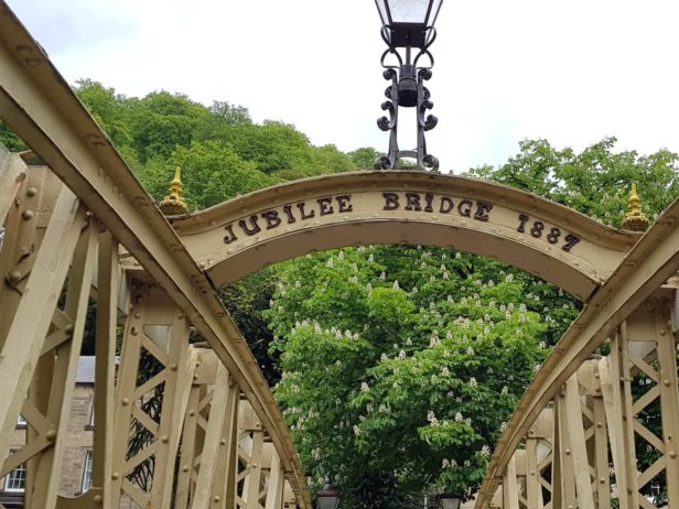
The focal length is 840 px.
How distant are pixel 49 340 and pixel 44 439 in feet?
1.41

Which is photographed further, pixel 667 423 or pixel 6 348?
pixel 667 423

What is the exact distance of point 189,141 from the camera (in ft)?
236

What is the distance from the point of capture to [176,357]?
217 inches

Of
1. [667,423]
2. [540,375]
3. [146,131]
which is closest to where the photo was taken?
[667,423]

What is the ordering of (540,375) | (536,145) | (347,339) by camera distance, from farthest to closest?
(536,145) → (347,339) → (540,375)

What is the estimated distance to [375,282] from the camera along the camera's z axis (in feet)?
51.2

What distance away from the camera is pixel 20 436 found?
35256 millimetres

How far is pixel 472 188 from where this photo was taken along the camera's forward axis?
543cm

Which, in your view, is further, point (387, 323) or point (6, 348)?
point (387, 323)

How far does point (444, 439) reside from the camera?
12.3 metres

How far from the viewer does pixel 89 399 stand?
35637mm

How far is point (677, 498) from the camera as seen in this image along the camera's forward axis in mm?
4733

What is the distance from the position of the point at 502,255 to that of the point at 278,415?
149 inches

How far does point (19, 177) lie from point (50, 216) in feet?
0.71

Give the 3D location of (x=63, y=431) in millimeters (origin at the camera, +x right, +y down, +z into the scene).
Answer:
(-1163, 751, 3700)

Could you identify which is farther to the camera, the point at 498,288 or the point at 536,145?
the point at 536,145

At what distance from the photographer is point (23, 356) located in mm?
3205

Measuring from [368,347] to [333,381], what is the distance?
1.04 m

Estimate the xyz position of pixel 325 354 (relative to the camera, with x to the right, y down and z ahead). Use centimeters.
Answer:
(-23, 173, 1464)

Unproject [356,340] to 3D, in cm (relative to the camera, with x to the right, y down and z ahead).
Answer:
(30, 146, 1422)

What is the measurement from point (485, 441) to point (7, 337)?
10861 mm

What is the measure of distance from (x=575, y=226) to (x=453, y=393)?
8.16 meters
